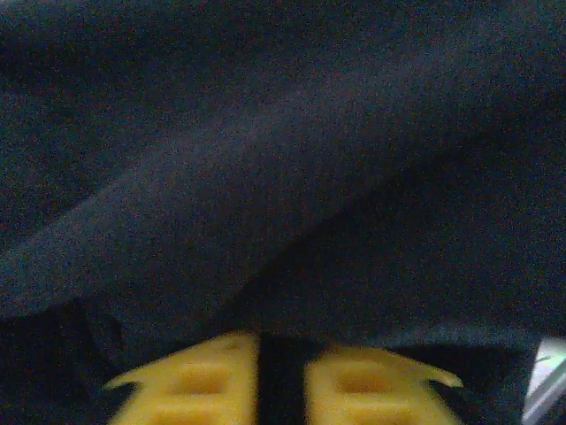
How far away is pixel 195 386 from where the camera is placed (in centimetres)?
6.8

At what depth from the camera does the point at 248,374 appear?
66 mm

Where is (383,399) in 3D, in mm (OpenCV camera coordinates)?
(18, 31, 58)

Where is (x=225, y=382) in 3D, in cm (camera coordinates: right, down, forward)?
(-1.0, 3.2, 6.5)

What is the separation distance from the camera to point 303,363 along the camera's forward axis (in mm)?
70

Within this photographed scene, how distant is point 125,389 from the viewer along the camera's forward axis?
6.1 cm

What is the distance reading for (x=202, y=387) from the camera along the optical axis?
6.8 cm

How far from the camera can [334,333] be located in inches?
2.66

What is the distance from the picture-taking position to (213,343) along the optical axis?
0.258 ft

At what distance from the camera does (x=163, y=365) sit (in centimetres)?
6.9

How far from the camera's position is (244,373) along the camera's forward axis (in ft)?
0.216

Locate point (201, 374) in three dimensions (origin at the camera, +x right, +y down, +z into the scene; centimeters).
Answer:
(-1.5, 3.2, 6.9)

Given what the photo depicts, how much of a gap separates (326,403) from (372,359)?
1.8 cm
